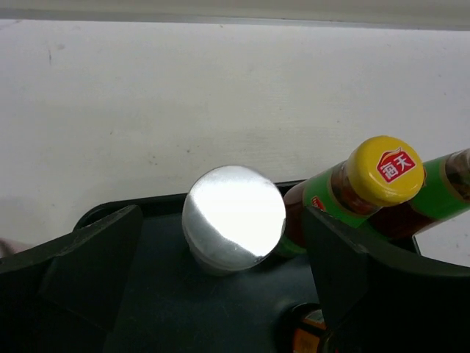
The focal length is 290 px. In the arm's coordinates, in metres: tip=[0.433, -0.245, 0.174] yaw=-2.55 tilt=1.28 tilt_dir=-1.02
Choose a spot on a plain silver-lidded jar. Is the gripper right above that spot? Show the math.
Plain silver-lidded jar: pixel (233, 209)
Spot straight below the gripper: (219, 216)
Error right in the image ≈ 0.008 m
Error up in the image ≈ 0.003 m
Image right, in the arm's axes = (cos(yaw), sin(yaw)) = (cos(-2.55), sin(-2.55)) = (-0.830, -0.558)
Image up, in the arm's axes = (-sin(yaw), cos(yaw)) = (0.558, -0.830)
Move = error right × image right + error up × image up = 0.008 × (-0.830, -0.558) + 0.003 × (0.558, -0.830) = (-0.005, -0.007) m
Goal = tip + move = (0.433, -0.245) + (-0.005, -0.007) = (0.428, -0.252) m
Length of the move = √((-0.005)² + (-0.007)²) = 0.009 m
Lined up (within 0.02 m)? 0.009 < 0.02, so yes
